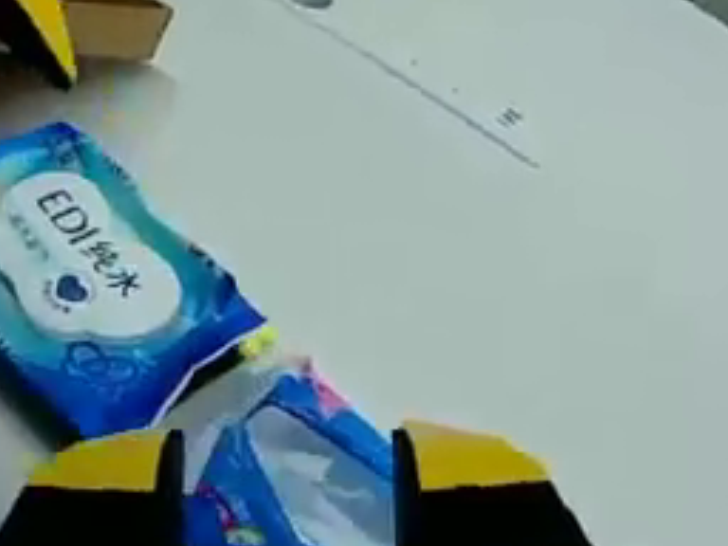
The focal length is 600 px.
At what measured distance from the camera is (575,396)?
0.32m

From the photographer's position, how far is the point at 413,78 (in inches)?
18.14

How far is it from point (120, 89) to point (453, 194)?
0.24m

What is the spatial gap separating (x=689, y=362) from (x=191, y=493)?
0.31 m

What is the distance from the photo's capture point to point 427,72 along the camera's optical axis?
469mm

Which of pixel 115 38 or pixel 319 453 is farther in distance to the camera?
pixel 115 38

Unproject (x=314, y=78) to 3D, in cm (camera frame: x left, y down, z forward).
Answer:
(3.6, -14.6, 43.2)

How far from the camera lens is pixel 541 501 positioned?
8.3 cm

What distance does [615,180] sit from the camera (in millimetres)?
444

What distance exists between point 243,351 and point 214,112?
0.18 meters

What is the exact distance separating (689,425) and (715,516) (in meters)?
0.06

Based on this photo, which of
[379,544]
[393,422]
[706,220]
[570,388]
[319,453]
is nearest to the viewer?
[379,544]

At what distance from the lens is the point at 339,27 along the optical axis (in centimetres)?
48.1

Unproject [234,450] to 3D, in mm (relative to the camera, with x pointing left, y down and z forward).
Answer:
(46, 67, 212)

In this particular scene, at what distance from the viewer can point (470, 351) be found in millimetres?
326

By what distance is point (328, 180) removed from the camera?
1.229 feet

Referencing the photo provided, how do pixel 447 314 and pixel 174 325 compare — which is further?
pixel 447 314
